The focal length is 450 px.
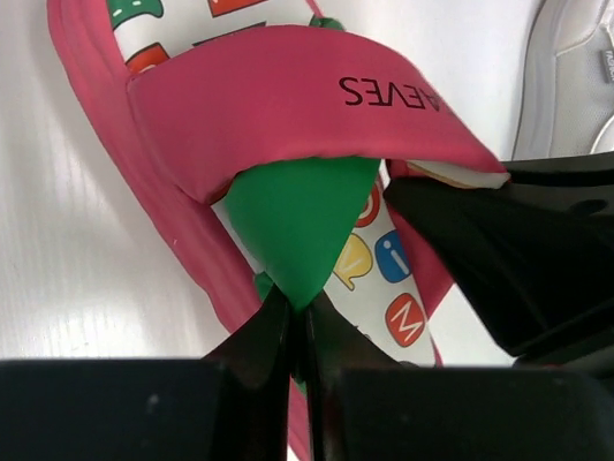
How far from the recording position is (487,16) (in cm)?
34.3

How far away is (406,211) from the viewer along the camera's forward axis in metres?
0.182

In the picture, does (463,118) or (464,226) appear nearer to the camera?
(464,226)

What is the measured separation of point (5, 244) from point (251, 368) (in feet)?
0.539

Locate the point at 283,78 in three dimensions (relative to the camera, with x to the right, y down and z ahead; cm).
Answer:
(-0.6, -4.3, 12.7)

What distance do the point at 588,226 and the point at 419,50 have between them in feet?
0.723

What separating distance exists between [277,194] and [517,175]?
0.092m

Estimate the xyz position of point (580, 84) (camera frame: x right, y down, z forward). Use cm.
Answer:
(21.0, -11.2, 34.6)

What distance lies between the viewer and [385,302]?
182 millimetres

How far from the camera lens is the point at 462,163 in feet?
0.471

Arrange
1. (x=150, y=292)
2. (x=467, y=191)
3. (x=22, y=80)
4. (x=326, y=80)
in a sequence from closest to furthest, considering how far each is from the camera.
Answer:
1. (x=326, y=80)
2. (x=467, y=191)
3. (x=22, y=80)
4. (x=150, y=292)

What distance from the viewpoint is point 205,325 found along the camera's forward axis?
241 millimetres

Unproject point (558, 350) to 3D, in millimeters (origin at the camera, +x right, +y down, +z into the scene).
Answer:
(81, 39, 144)

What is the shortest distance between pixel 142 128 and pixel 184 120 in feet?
0.058

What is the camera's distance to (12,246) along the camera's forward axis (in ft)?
0.626

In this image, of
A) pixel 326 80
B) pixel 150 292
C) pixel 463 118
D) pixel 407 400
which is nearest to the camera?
pixel 407 400

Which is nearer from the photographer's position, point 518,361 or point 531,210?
point 531,210

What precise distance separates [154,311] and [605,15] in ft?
1.277

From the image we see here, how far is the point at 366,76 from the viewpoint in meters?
0.132

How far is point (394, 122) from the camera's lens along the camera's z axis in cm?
12.9

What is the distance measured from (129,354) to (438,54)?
27.5cm

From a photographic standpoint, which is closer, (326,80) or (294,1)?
(326,80)

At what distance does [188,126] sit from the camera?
13.1 centimetres
